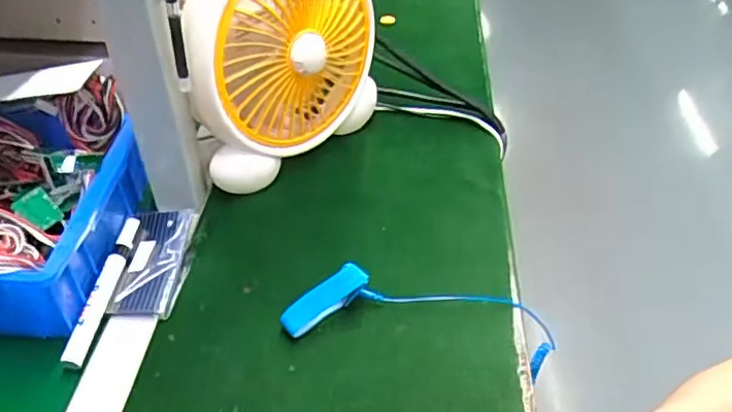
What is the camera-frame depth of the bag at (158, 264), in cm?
53.2
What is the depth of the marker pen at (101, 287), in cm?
50.2
